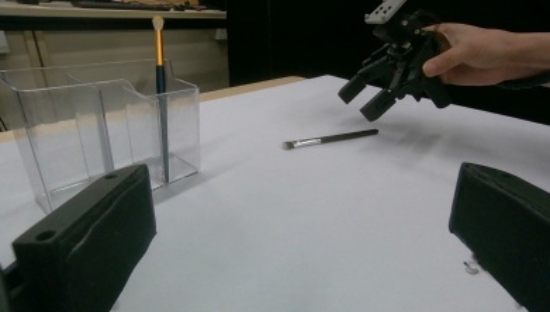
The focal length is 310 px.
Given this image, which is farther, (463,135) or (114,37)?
(114,37)

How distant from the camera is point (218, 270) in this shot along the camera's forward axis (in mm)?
198

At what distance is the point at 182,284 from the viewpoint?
0.186 m

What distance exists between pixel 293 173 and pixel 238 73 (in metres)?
1.323

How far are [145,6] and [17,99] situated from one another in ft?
5.665

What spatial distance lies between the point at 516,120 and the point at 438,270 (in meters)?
0.486

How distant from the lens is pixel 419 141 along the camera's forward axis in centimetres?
43.2

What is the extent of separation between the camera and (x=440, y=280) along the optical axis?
0.209 metres

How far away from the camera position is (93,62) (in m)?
1.364

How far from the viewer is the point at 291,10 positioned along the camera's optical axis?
1520 millimetres

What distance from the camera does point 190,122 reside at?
27.2 cm

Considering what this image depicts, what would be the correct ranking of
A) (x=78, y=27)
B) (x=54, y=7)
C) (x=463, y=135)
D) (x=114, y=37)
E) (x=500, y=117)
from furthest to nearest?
1. (x=114, y=37)
2. (x=54, y=7)
3. (x=78, y=27)
4. (x=500, y=117)
5. (x=463, y=135)

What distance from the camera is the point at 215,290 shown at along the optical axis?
0.605 feet

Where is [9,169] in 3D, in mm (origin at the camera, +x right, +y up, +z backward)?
(-249, -13, -279)

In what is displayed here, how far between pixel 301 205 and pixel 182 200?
0.104m

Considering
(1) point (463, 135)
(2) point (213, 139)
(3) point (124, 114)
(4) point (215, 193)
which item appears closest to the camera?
(3) point (124, 114)

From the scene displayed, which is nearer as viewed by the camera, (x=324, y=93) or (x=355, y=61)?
(x=324, y=93)

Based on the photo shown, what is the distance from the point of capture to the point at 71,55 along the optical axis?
4.199 ft

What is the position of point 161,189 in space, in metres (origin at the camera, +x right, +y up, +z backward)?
(-0.103, -0.030, -0.272)

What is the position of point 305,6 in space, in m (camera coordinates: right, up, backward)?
(0.149, 0.725, -1.464)

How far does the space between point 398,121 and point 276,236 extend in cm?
35.1

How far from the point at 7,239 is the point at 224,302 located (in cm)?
15.8
